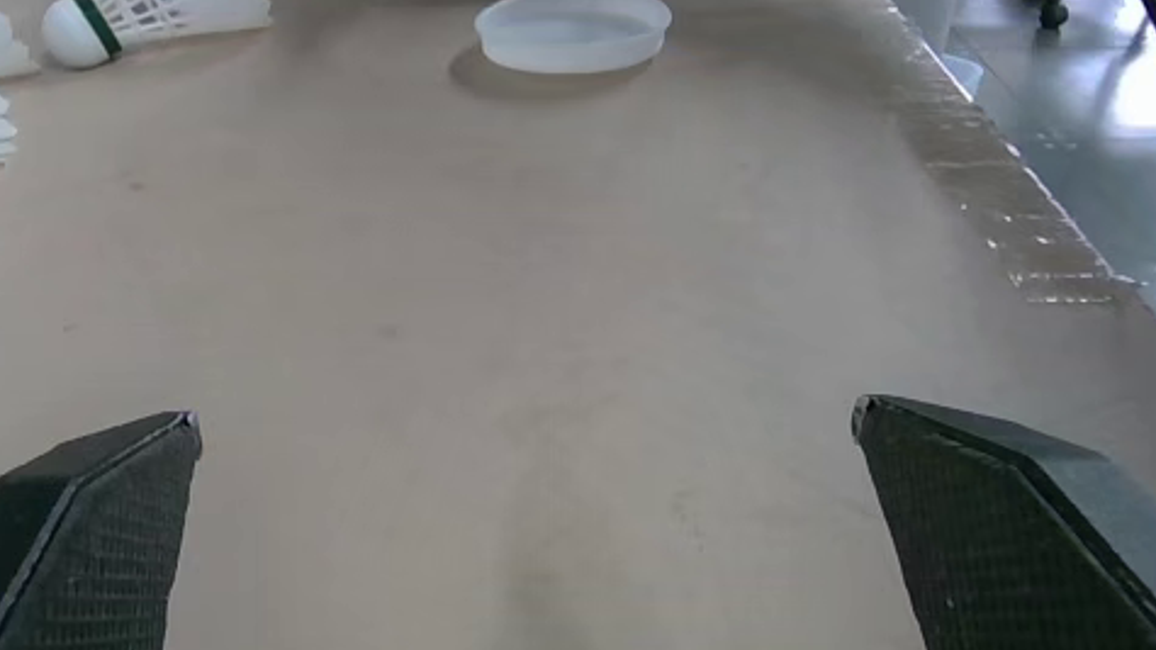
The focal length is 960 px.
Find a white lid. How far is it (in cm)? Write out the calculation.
Pixel: (573, 27)
Endpoints: (478, 29), (665, 29)
Size in pixels = 665 - 478 = 187 px
Real size ≈ 6.8 cm
Depth = focal length · real size / size in pixels = 960 · 6.8 / 187 = 34.9 cm
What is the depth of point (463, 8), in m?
0.397
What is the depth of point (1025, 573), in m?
0.072
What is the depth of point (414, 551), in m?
0.170
